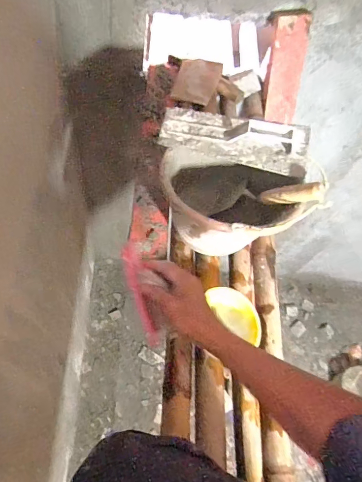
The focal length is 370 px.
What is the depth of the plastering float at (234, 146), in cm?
68.9
